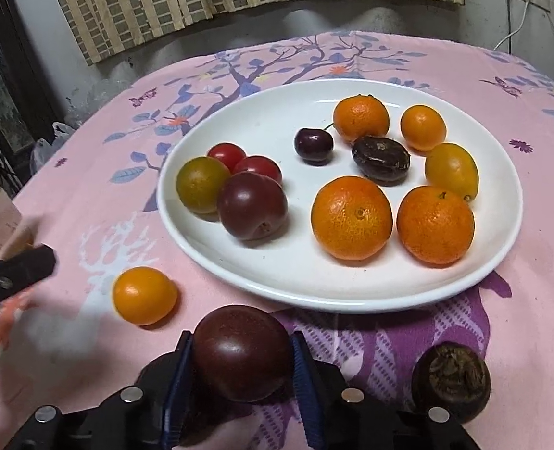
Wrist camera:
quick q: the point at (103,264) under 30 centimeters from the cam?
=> Yes.
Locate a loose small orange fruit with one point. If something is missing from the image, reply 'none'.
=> (144,294)
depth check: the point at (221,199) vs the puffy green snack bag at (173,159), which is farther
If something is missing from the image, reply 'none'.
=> none
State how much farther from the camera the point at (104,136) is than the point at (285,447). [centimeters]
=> Roughly 29.2 centimeters.
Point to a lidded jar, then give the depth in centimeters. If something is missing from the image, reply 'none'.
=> none
